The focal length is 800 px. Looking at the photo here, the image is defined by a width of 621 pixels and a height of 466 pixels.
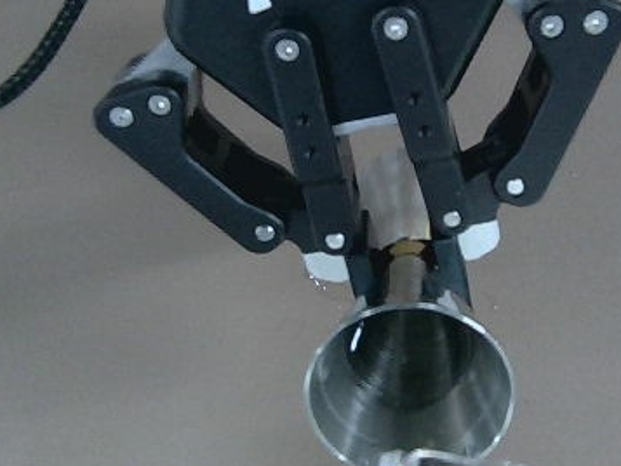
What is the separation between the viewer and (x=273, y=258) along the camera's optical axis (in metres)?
0.375

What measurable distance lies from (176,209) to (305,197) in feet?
0.576

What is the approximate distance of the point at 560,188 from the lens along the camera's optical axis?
14.14 inches

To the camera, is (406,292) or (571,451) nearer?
(406,292)

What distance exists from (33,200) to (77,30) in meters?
0.083

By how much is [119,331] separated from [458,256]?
0.204 m

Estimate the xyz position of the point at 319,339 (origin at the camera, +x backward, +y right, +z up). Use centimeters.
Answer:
(-37.1, 0.4, -4.8)

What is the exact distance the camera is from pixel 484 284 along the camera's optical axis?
362 millimetres

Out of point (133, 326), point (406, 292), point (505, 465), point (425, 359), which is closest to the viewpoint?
point (406, 292)

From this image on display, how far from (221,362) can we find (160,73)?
0.194m

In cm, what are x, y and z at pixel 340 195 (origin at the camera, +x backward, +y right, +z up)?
(-21.6, 0.8, 1.0)

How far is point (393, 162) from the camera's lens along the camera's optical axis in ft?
0.843

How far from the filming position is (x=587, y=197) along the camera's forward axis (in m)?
0.357

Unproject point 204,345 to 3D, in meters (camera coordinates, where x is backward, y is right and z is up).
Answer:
(-0.378, -0.048, -0.051)

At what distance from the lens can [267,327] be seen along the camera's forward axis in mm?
374

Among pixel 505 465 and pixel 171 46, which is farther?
pixel 505 465

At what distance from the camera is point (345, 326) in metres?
0.188

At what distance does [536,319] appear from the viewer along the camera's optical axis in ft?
1.176

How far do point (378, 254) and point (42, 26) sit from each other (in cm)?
23.4

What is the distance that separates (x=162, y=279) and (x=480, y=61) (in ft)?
0.585

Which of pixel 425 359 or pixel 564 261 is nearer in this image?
pixel 425 359

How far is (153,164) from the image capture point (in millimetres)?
216

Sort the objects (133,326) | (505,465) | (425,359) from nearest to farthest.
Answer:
1. (425,359)
2. (505,465)
3. (133,326)
